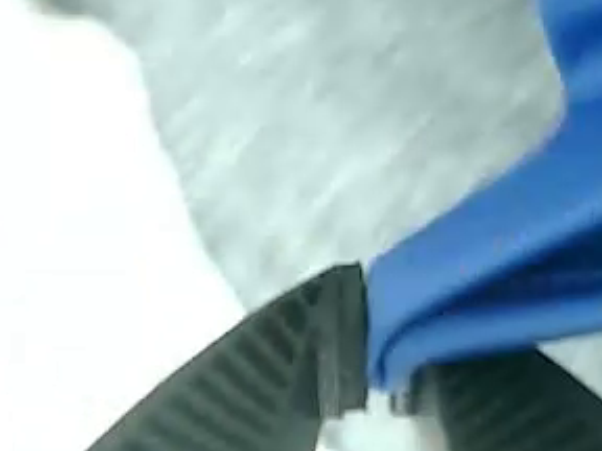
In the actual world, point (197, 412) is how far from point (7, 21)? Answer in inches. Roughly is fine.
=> It comes to 4 inches.
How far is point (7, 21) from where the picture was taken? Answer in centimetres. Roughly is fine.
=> Somewhere near 19 centimetres.
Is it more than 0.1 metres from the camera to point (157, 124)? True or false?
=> True.
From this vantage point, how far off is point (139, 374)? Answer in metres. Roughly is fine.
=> Approximately 0.22 metres.
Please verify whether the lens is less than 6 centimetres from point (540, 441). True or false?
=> False.
